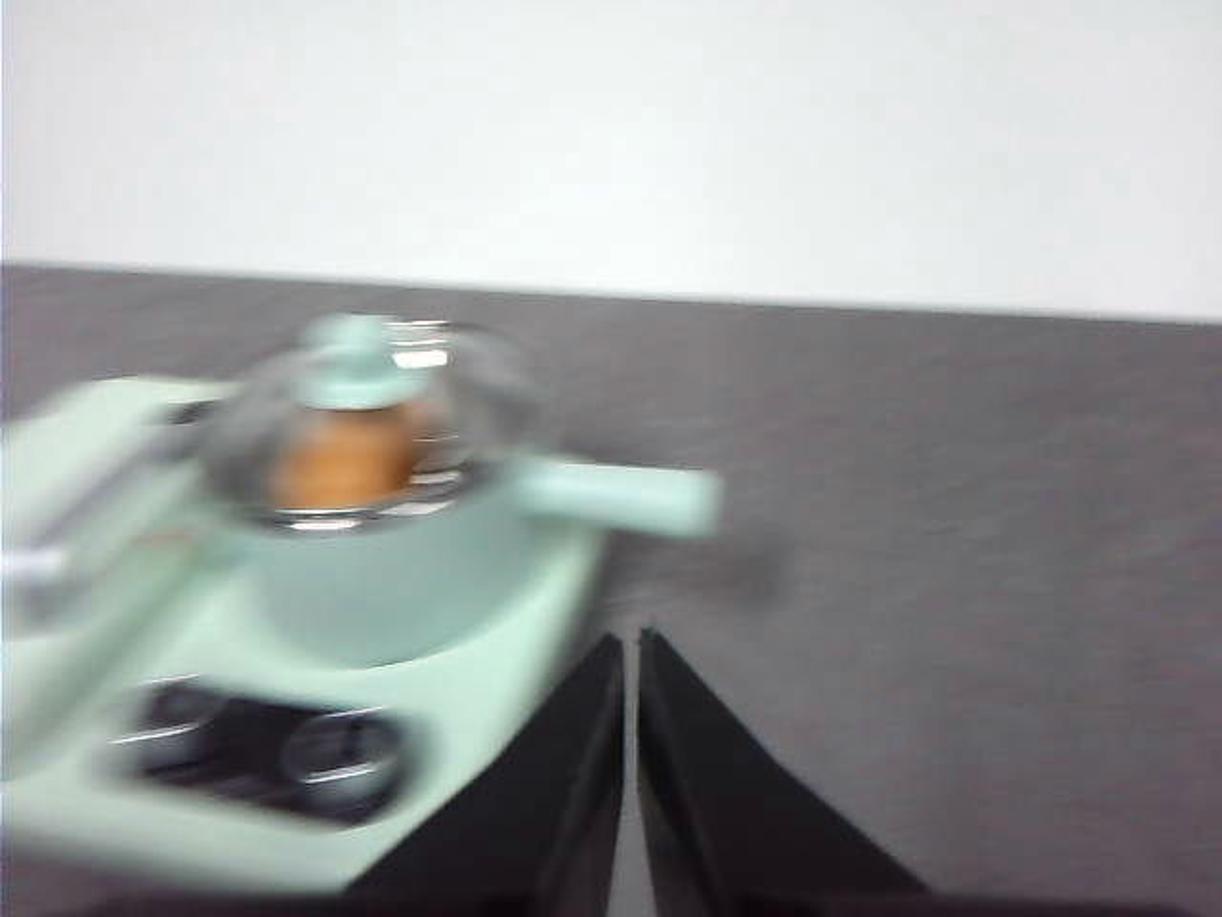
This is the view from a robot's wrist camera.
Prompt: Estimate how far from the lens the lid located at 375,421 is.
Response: 40.1 cm.

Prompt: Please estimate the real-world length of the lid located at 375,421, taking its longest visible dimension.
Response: 15.6 cm.

